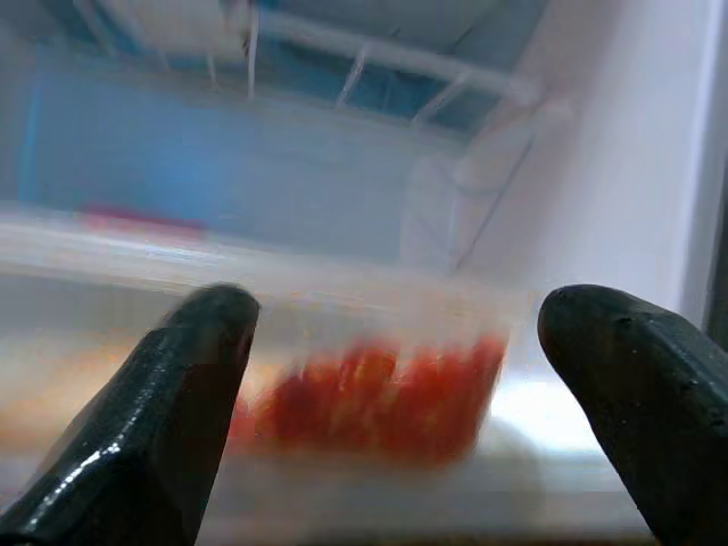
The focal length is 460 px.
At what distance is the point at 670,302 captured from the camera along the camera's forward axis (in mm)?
184

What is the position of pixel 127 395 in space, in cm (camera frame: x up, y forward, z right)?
(-1.7, 6.0, -3.1)

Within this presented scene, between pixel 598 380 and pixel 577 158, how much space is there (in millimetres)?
208

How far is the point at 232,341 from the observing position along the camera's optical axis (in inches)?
3.26

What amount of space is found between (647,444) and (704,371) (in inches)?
0.61

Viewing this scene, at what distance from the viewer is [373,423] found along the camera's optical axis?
11.5cm

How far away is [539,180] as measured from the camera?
289 millimetres

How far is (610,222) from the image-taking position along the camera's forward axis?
0.223 meters

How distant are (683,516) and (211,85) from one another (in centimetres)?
33.5

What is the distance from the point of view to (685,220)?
185mm

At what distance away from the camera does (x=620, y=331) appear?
74 mm

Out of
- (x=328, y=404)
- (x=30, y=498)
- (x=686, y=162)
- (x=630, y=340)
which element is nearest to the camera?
(x=30, y=498)

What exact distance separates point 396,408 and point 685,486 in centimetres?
6.4

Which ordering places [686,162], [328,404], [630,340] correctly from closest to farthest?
1. [630,340]
2. [328,404]
3. [686,162]

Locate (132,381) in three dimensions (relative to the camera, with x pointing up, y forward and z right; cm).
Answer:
(-1.5, 6.2, -3.1)

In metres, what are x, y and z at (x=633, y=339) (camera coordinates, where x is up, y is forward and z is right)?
(-0.011, 0.072, 0.042)

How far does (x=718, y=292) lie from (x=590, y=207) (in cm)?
8.0

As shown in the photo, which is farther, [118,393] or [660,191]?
[660,191]

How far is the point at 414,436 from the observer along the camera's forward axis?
0.387 feet

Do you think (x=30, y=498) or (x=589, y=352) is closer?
(x=30, y=498)

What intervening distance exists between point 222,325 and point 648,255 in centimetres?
18.9

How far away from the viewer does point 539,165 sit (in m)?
0.291

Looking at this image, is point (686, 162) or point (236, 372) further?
point (686, 162)
